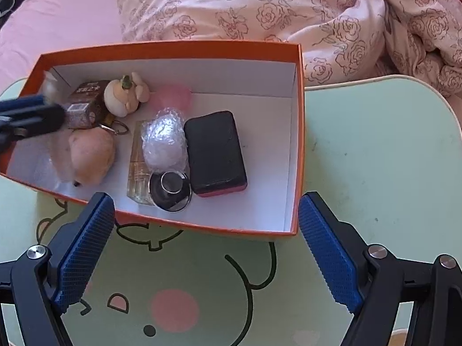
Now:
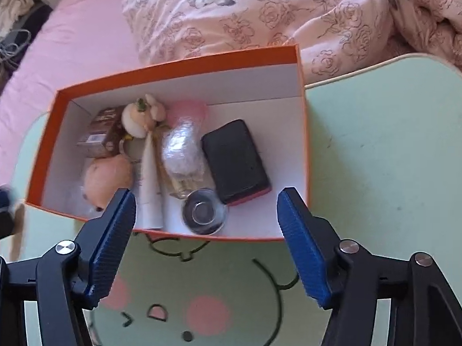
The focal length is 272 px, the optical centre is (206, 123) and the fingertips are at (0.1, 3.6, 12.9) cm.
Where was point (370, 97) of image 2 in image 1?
[358, 109]
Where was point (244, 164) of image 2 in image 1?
[224, 157]
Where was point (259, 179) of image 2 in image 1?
[237, 173]
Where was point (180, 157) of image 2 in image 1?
[159, 142]
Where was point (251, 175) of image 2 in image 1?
[230, 168]
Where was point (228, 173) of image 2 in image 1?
[206, 163]
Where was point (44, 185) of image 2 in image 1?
[11, 153]
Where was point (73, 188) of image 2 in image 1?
[41, 159]
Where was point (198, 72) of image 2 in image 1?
[191, 56]
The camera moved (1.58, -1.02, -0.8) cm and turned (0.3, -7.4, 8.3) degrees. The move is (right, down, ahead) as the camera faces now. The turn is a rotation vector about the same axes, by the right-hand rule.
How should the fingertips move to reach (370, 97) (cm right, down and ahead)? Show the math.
Match in image 1: (358, 109)
Lens distortion: too large to triangulate
Depth by eye ≈ 20.3 cm
Right of the camera ≈ 14.1 cm
Down from the camera ≈ -2.2 cm
Offset = (right, down, depth) - fingertips = (14.1, -2.2, 20.3) - (0.1, 3.6, 12.9) = (14.0, -5.8, 7.4) cm
Between the fingers? no
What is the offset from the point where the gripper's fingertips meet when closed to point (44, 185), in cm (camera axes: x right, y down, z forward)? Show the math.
Match in image 1: (11, 153)
Lens distortion: too large to triangulate
Depth by eye ≈ 23.4 cm
Right of the camera ≈ -16.3 cm
Down from the camera ≈ 6.3 cm
Offset = (right, down, depth) - fingertips = (-16.3, 6.3, 23.4) - (0.1, 3.6, 12.9) = (-16.4, 2.7, 10.5) cm
Between the fingers? no
